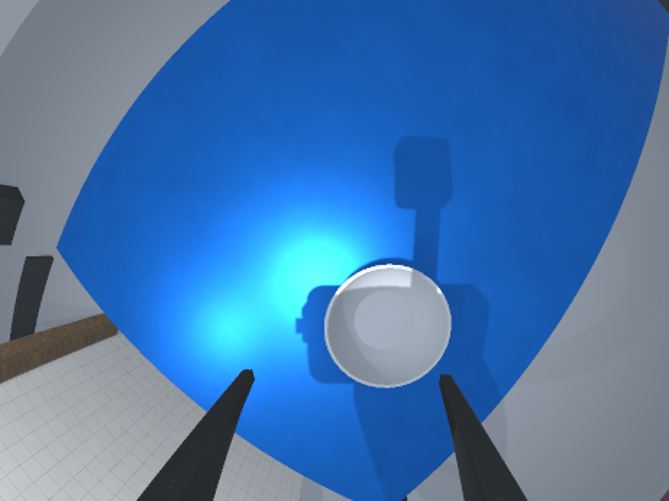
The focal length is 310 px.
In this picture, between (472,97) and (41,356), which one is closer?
(472,97)

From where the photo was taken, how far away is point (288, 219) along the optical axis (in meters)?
0.298

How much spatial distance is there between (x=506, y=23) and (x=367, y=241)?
35.4cm

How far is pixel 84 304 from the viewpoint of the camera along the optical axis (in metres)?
1.299

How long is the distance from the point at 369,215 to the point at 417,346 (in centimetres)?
13.7

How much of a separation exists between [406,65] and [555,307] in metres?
0.326

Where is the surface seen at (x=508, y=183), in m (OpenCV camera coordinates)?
(0.186, -0.076, 0.286)

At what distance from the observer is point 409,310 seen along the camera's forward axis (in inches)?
11.35

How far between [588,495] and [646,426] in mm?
708

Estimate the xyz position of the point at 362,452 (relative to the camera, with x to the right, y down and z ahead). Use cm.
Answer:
(2.7, 23.1, 29.5)

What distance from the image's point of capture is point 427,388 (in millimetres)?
292

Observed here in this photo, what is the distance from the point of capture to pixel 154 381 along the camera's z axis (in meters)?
0.616

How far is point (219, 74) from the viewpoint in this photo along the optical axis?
30.1cm

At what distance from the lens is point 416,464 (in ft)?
0.960

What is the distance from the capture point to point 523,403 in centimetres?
118.9

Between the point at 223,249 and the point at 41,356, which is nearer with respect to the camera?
the point at 223,249

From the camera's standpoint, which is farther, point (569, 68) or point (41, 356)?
point (41, 356)

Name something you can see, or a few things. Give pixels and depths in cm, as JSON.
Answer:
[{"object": "bowl", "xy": [387, 326], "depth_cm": 28.9}]
